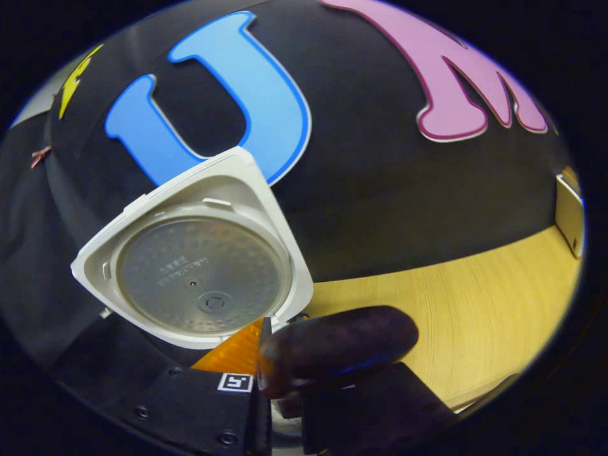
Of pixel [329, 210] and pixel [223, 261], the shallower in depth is pixel [223, 261].
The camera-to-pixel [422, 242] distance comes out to 314 millimetres.
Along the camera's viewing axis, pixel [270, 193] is 144 millimetres out.
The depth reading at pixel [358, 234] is 307 millimetres.
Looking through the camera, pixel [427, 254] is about 340 millimetres away.
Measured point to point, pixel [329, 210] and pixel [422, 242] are 187 millimetres apart.
